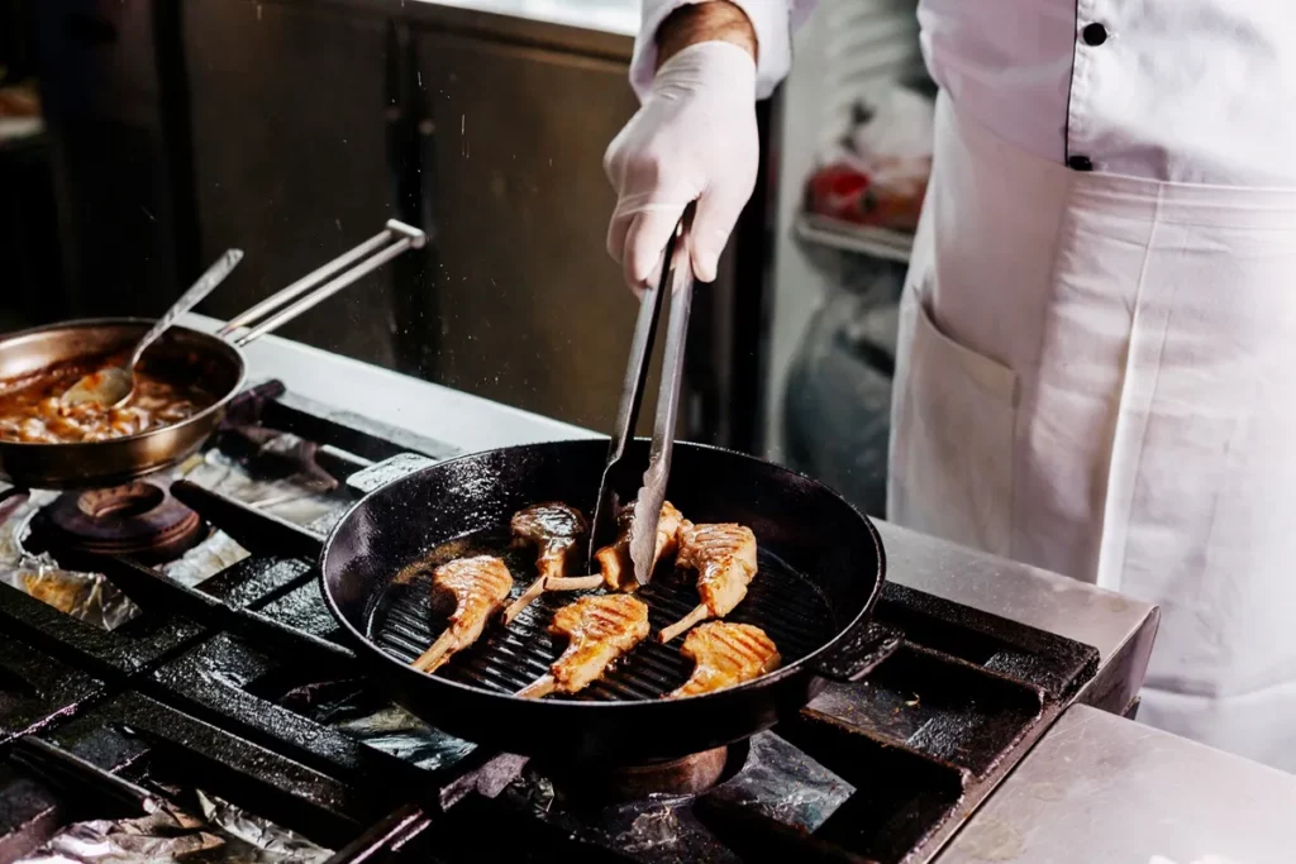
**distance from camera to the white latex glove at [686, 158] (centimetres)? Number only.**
134.8

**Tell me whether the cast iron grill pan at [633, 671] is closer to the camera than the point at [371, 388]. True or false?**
True

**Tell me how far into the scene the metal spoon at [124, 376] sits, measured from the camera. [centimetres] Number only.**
147.1

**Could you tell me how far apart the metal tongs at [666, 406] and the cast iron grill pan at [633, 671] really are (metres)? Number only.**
0.160

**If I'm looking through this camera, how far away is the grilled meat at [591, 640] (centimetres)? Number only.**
114.4

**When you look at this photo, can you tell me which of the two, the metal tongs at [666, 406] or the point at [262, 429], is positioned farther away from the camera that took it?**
point at [262, 429]

